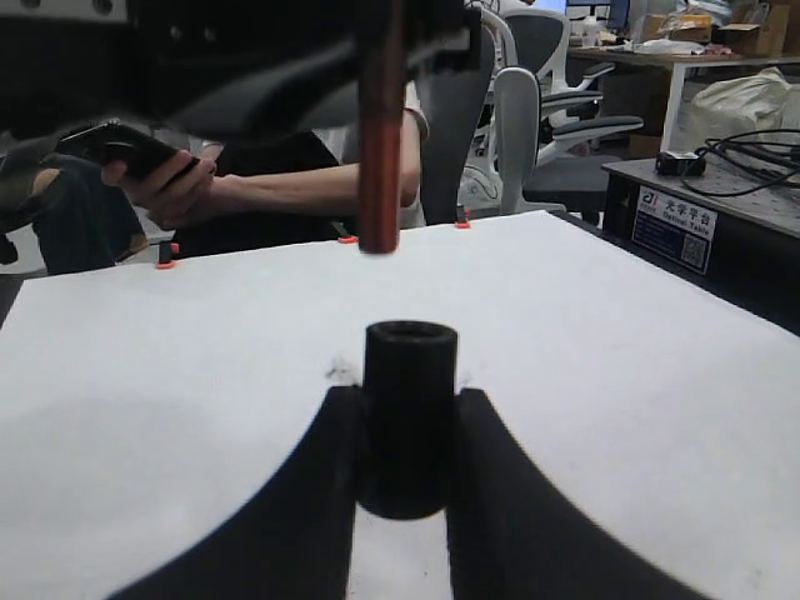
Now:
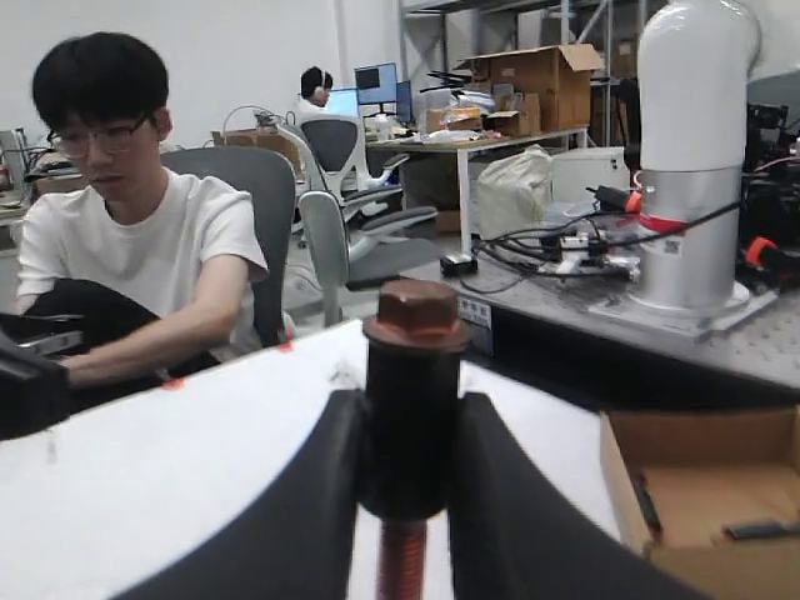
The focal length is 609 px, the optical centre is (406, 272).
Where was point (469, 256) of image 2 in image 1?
[695, 155]
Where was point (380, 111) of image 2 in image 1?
[590, 14]
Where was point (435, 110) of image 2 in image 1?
[656, 16]
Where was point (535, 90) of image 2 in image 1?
[787, 3]
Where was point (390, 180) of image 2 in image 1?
[589, 89]
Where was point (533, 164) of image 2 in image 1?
[764, 90]
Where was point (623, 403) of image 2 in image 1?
out of view
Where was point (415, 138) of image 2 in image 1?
[626, 46]
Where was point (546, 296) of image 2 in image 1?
[796, 210]
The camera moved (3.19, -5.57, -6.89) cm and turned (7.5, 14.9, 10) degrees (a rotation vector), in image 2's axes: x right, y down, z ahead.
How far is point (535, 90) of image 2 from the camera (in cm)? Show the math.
In image 1: (787, 3)
Lens distortion: small
Corrected for the turn = (787, 3) rotated by (-7.5, -14.9, -10) degrees = (546, 76)
Parallax in y = 76 − 90 = -14 px
Pixels from centre = 76 − 272 = -196 px
Depth = (focal length × move down − pixels from centre × move ahead) ÷ parallax = (609 × (-5.57) − (-196) × (-6.89)) ÷ (-14) = (-3392.13 − 1350.44) ÷ (-14) = -4742.57 ÷ (-14) = 338.8 cm
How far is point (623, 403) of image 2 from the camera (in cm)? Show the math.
In image 1: out of view, so can't triangulate
Depth by eye ≈ 61.8 cm
